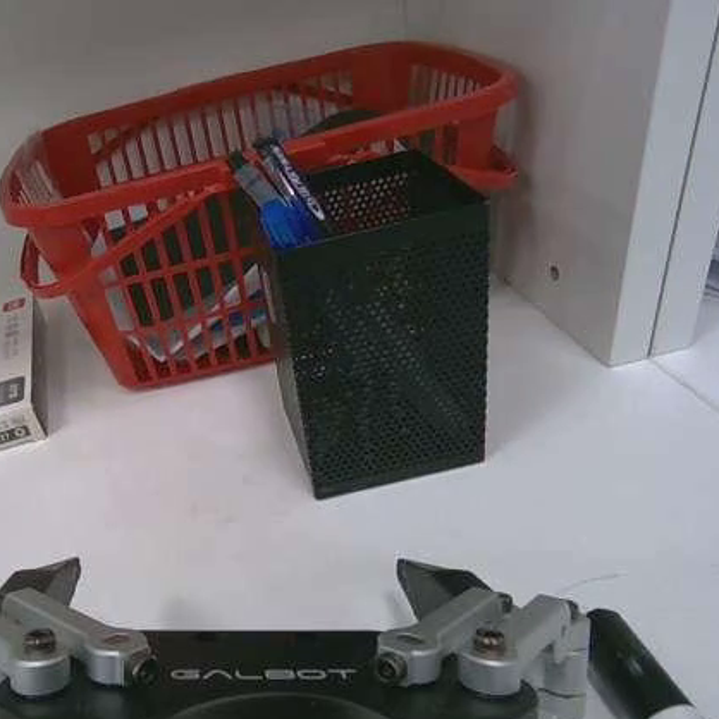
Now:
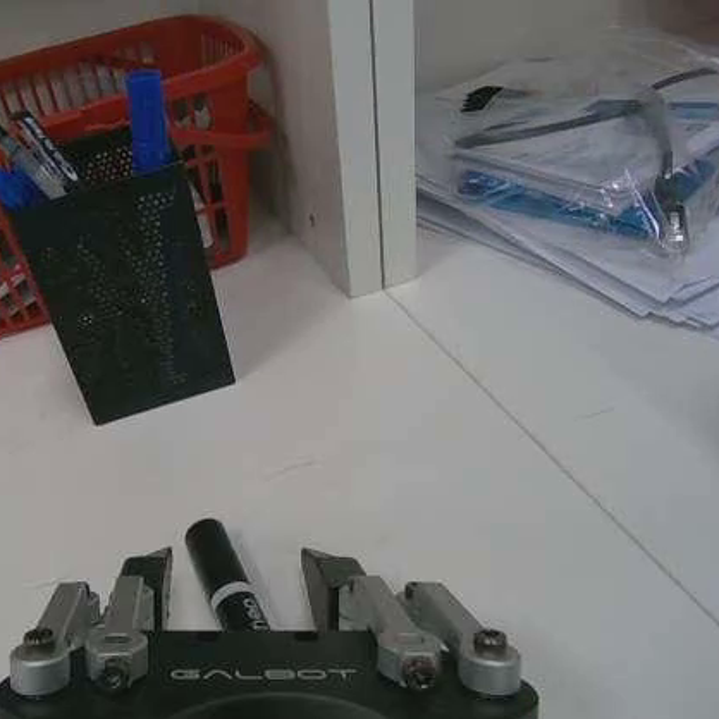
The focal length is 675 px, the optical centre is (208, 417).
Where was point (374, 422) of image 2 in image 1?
[689, 528]
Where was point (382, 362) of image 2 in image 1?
[676, 449]
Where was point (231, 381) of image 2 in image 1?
[479, 458]
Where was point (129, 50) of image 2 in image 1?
[326, 79]
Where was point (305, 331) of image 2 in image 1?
[559, 402]
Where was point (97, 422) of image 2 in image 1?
[318, 496]
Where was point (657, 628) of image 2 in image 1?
out of view
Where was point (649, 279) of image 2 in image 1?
out of view
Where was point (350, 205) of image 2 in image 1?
[633, 258]
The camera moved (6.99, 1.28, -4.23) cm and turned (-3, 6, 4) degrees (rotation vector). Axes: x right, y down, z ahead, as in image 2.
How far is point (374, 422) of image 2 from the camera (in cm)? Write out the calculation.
Match in image 1: (689, 528)
Lens distortion: small
Without the rotation = (689, 528) rotated by (3, -6, -4) degrees = (592, 457)
Shift in x = 592 - 374 = 218 px
Pixels from centre = 592 - 208 = 384 px
Depth = (focal length * move right - pixels from centre * move ahead) / shift = (675 * 6.99 - 384 * (-4.23)) / 218 = (4718.25 - (-1624.32)) / 218 = 6342.57 / 218 = 29.1 cm
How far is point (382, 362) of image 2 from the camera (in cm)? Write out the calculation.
Match in image 1: (676, 449)
Lens distortion: small
Without the rotation = (676, 449) rotated by (3, -6, -4) degrees = (578, 384)
Shift in x = 578 - 382 = 196 px
Pixels from centre = 578 - 208 = 370 px
Depth = (focal length * move right - pixels from centre * move ahead) / shift = (675 * 6.99 - 370 * (-4.23)) / 196 = (4718.25 - (-1565.1)) / 196 = 6283.35 / 196 = 32.1 cm
